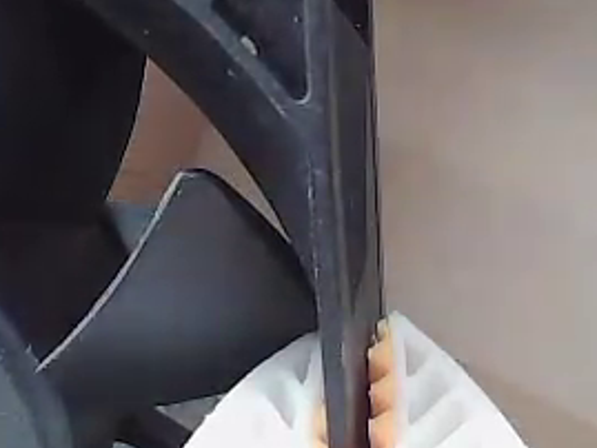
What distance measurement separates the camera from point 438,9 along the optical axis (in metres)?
0.27

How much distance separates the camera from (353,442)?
12.9 cm

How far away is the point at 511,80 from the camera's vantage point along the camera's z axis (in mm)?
261

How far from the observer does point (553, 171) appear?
257 millimetres

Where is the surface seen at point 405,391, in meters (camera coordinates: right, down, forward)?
(0.012, 0.019, 0.135)

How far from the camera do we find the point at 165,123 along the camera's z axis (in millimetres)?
272

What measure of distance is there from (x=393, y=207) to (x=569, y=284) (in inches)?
1.69

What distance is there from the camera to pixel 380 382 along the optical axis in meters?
0.14

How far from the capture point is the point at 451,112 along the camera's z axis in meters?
0.27

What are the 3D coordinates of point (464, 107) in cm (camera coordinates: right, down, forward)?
(3.6, -2.5, 26.5)

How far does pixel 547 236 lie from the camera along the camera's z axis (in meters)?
0.26

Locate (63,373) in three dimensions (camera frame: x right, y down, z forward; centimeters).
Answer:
(-2.6, 1.7, 13.4)

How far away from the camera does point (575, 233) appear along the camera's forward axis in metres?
0.26
